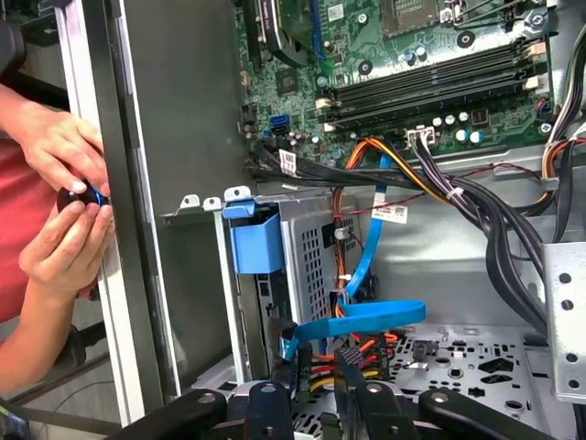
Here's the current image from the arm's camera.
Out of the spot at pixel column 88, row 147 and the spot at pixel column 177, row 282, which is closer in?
the spot at pixel column 177, row 282

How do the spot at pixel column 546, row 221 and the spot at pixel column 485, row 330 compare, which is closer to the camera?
the spot at pixel column 546, row 221

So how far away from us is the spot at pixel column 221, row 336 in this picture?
around 28.5 cm

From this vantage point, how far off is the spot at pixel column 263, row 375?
around 20.7 cm

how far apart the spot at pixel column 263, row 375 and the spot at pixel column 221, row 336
around 8.8 cm

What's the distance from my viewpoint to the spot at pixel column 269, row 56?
around 33.0 cm

